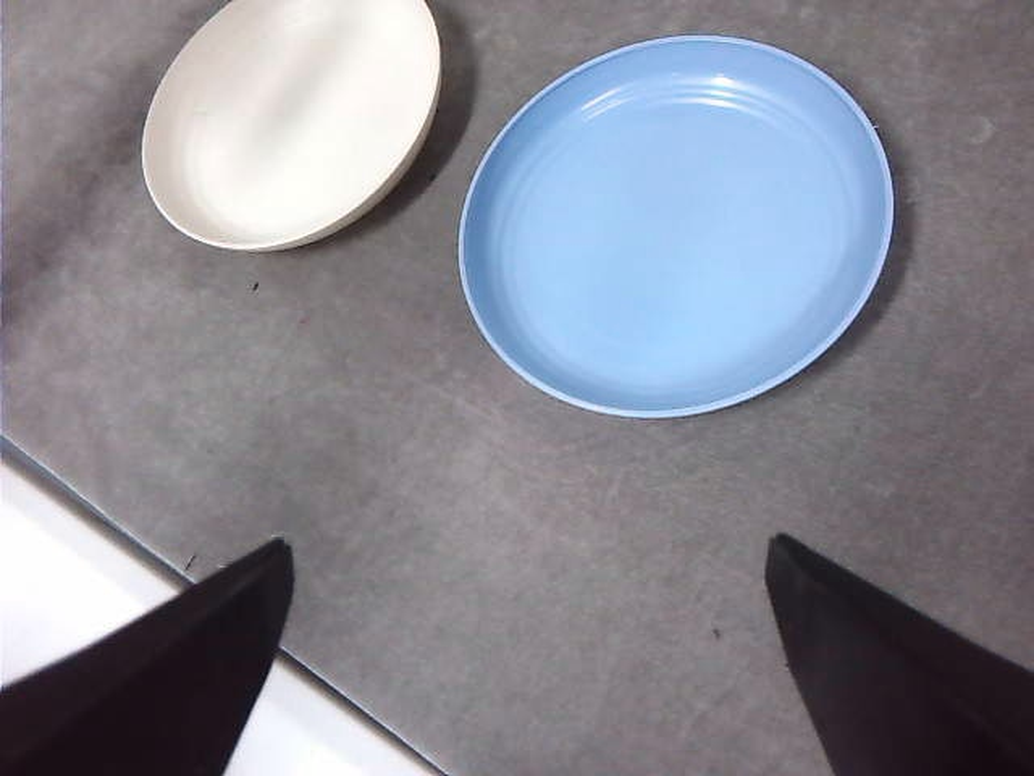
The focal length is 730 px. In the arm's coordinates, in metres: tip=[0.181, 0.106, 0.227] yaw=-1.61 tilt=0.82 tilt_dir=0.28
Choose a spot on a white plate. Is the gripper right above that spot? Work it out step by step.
White plate: pixel (291, 122)
Where the gripper would land: (687, 641)
Offset right in the image ≈ -0.215 m
Offset up in the image ≈ 0.306 m
Image right, in the arm's axes = (cos(yaw), sin(yaw)) = (cos(-1.61), sin(-1.61)) = (-0.039, -0.999)
Image up, in the arm's axes = (-sin(yaw), cos(yaw)) = (0.999, -0.039)
Move = offset right × image right + offset up × image up = -0.215 × (-0.039, -0.999) + 0.306 × (0.999, -0.039) = (0.314, 0.203) m
New position = tip + move = (0.181, 0.106) + (0.314, 0.203) = (0.495, 0.309) m
Length of the move = √(0.314² + 0.203²) = 0.374 m
Lined up (within 0.02 m)? 0.374 ≥ 0.02, so no
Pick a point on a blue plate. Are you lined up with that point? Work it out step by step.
Blue plate: pixel (680, 225)
Where the gripper would land: (687, 641)
Offset right in the image ≈ 0.013 m
Offset up in the image ≈ 0.193 m
Image right, in the arm's axes = (cos(yaw), sin(yaw)) = (cos(-1.61), sin(-1.61)) = (-0.039, -0.999)
Image up, in the arm's axes = (-sin(yaw), cos(yaw)) = (0.999, -0.039)
Move = offset right × image right + offset up × image up = 0.013 × (-0.039, -0.999) + 0.193 × (0.999, -0.039) = (0.192, -0.021) m
New position = tip + move = (0.181, 0.106) + (0.192, -0.021) = (0.373, 0.085) m
Length of the move = √(0.192² + (-0.021)²) = 0.193 m
Lined up (within 0.02 m)? 0.193 ≥ 0.02, so no
